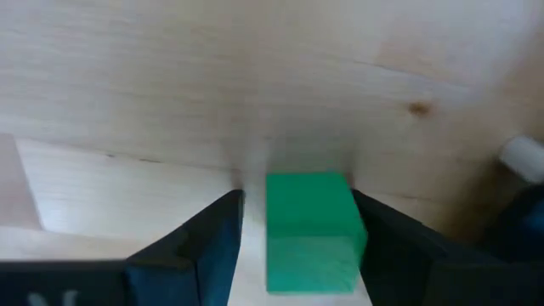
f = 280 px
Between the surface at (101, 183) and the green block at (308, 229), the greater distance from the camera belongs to the surface at (101, 183).
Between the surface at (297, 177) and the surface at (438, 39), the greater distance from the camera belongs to the surface at (297, 177).
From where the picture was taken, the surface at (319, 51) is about 0.085 m away.
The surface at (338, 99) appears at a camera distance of 0.093 m.
